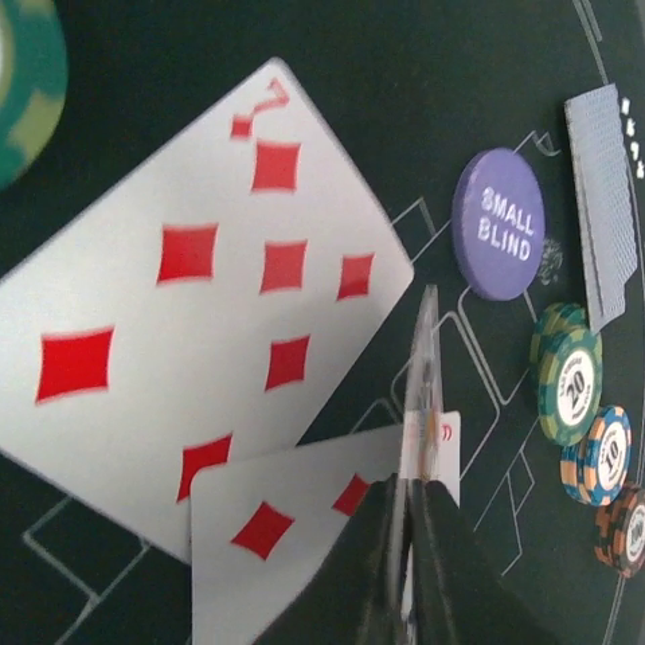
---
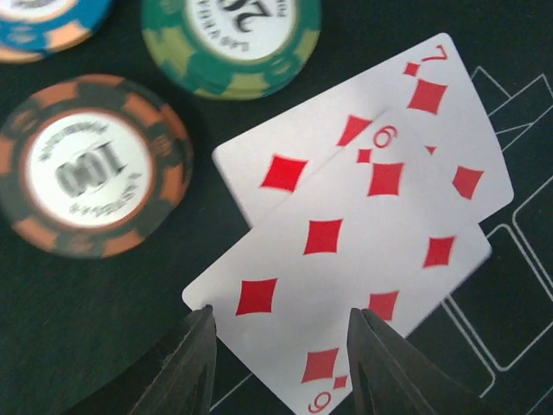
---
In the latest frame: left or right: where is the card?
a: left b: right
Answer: b
